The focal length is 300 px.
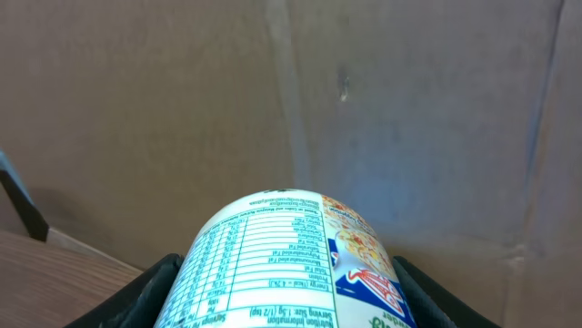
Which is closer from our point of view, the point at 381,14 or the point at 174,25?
the point at 381,14

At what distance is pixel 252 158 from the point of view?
24.6 cm

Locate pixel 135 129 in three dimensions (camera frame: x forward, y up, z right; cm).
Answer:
(31.0, 3.5, -16.2)

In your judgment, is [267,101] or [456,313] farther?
[267,101]

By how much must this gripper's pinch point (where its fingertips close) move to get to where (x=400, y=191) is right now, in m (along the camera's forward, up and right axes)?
(0.101, 0.016, 0.075)

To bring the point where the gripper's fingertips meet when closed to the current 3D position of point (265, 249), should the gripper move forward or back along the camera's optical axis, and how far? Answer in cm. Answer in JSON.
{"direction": "back", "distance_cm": 2.5}

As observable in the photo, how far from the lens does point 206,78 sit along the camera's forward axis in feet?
0.77

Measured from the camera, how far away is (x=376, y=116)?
18.3 centimetres

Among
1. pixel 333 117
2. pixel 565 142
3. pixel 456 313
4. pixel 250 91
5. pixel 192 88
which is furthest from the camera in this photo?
pixel 192 88

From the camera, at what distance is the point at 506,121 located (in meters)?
0.15

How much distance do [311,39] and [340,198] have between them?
0.11 m

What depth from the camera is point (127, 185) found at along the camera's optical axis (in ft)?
1.20

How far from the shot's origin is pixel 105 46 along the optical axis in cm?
28.1

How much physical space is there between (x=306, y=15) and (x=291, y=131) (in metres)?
0.08

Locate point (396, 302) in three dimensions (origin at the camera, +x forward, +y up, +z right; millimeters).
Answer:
(68, -32, 25)

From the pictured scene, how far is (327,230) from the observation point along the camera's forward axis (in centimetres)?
7.6

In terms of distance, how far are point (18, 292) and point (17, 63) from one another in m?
0.32

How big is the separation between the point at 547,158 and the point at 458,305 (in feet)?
0.45

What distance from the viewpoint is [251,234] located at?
7.6 centimetres

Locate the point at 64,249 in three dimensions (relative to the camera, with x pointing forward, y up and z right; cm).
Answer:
(49.6, -14.7, -38.1)

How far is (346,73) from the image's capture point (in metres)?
0.18

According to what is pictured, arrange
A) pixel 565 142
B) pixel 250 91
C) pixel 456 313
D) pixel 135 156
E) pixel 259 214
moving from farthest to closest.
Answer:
1. pixel 135 156
2. pixel 250 91
3. pixel 565 142
4. pixel 259 214
5. pixel 456 313

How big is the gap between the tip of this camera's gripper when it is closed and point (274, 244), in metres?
0.03

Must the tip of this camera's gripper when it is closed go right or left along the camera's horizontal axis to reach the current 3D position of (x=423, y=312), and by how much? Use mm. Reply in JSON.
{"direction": "right", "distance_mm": 32}

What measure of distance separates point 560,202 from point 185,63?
26.5 centimetres

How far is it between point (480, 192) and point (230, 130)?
183 mm
